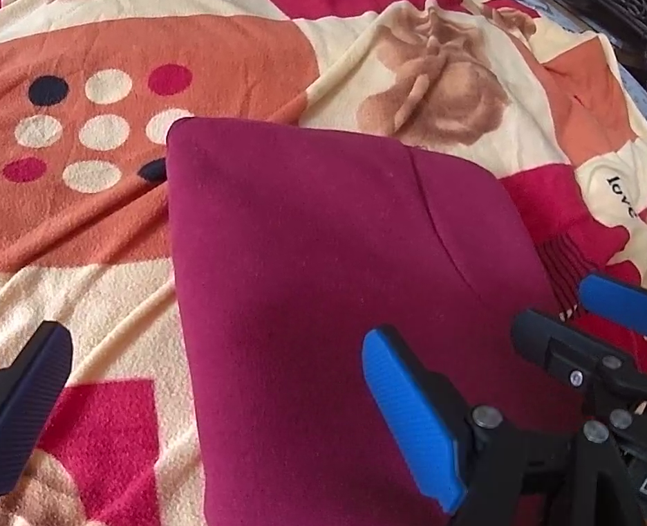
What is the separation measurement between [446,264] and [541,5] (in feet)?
3.415

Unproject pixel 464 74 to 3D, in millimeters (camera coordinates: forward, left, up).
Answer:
(337, -134, 158)

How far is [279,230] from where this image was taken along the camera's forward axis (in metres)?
0.189

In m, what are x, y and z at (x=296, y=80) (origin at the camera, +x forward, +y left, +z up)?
(0.307, 0.017, 0.140)

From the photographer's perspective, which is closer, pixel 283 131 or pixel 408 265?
pixel 408 265

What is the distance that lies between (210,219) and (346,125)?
16.1 cm

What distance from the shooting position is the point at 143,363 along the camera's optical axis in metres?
0.199

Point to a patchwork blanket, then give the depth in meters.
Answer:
(94,183), 0.251 meters

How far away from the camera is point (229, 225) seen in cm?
18.6

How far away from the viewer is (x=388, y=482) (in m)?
0.138

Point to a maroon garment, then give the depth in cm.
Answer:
[337,293], 17.7 cm

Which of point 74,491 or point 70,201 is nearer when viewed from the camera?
point 74,491

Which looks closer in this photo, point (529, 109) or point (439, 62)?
point (439, 62)

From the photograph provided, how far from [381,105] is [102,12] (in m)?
0.268

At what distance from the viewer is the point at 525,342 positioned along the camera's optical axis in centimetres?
14.6

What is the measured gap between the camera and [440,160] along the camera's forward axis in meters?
0.242

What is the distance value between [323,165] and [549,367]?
14.6 centimetres

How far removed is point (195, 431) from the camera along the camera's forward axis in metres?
0.187

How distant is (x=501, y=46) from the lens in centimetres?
40.5
